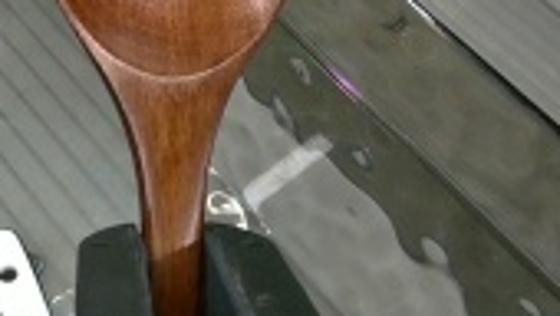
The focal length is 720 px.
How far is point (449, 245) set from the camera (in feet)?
0.657

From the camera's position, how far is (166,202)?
0.091 meters

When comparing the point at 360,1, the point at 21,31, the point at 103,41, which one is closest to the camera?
the point at 103,41

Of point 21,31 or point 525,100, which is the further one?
point 21,31

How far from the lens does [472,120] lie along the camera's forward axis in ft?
0.749

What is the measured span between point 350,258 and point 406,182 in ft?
0.147

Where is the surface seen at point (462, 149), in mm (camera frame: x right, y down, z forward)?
(53, -2, 235)

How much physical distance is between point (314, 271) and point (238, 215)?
0.032 metres

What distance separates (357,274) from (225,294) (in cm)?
16.0

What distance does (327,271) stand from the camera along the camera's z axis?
0.245 metres

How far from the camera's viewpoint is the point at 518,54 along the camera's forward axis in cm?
34.3

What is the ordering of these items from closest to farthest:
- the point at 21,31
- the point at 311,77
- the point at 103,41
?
1. the point at 103,41
2. the point at 311,77
3. the point at 21,31

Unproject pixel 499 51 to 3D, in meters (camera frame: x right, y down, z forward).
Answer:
(0.090, -0.044, 0.340)

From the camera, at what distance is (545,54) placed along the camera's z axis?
0.349 meters

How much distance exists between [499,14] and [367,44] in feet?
0.443

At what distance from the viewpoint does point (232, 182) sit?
0.835 feet

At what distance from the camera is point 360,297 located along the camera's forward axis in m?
0.241

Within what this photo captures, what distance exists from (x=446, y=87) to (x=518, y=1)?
0.153 metres

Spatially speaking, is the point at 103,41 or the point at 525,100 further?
the point at 525,100

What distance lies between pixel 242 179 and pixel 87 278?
0.174 meters

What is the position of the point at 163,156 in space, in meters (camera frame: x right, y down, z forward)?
(-0.015, 0.000, 0.091)

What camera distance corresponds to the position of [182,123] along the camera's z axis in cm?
9.2

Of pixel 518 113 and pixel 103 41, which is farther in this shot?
pixel 518 113
